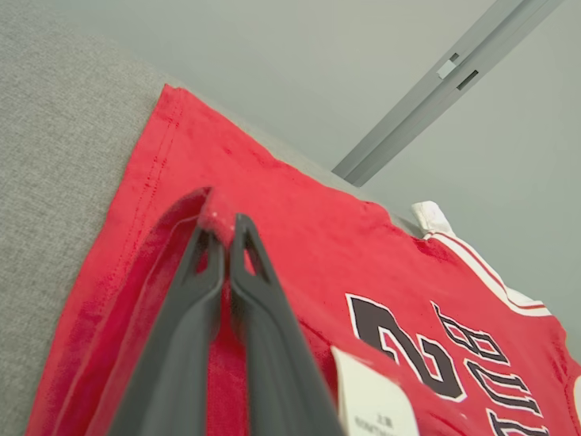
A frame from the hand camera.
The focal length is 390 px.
Q1. Would you say the spot at (473, 74) lies more than 32 centimetres from where the camera is?
A1. yes

Q2. how much further back is the spot at (282, 112) compared to the spot at (55, 214)
Answer in centimetres. No need to be exact. Spell it out.
A2. fifty centimetres

Q3. Camera distance of the spot at (150, 72)? Answer in centimetres. No need to be exact. Spell it out.
A3. twenty-nine centimetres

Q4. Work out how far the spot at (406, 47) is from the spot at (473, 74). Answer in centimetres. No need to be exact. Spell it out.
A4. twelve centimetres

Q5. For this image, determine the depth of the spot at (47, 71). Answer in centimetres. No need to be exact. Spell it out.
A5. twenty centimetres

